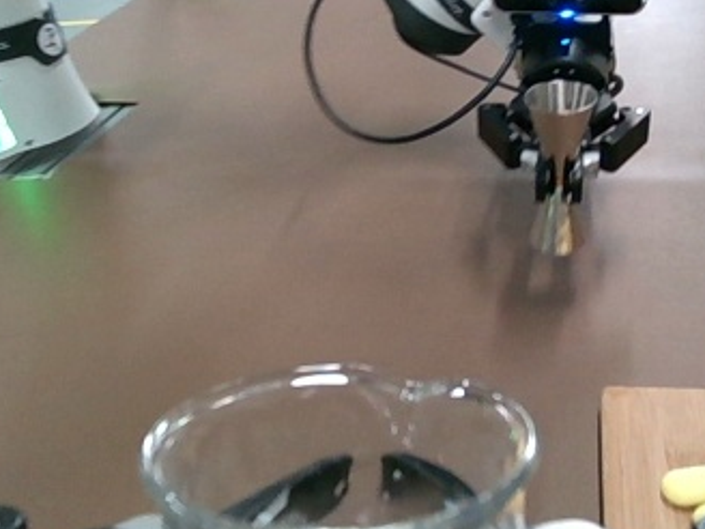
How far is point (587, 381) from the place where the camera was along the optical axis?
1.817 ft

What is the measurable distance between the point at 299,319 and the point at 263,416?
0.51 m

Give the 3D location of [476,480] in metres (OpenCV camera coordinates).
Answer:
(0.020, 0.035, 0.138)

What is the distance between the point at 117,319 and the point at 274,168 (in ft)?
0.82

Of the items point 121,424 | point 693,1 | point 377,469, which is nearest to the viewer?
point 377,469

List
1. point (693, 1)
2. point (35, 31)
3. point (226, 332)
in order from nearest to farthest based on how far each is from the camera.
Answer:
point (226, 332)
point (35, 31)
point (693, 1)

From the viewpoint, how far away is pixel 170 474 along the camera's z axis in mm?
139

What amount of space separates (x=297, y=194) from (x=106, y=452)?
0.33m

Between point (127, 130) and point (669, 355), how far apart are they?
2.313 feet

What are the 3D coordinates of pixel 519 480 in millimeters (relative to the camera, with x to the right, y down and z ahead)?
(25, 32, 126)

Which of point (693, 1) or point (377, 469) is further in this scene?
point (693, 1)

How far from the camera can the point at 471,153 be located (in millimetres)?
835

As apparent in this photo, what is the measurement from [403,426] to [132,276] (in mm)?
633

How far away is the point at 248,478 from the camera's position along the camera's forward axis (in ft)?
0.48

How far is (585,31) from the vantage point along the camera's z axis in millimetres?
595

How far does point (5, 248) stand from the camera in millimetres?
825

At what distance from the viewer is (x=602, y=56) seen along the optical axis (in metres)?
0.60

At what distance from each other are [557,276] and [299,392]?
527 millimetres

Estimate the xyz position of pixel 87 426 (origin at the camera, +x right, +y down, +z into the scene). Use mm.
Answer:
(-180, 109, 605)

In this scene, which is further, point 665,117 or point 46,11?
point 46,11

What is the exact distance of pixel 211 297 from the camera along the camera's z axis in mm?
706

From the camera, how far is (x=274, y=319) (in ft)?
2.19
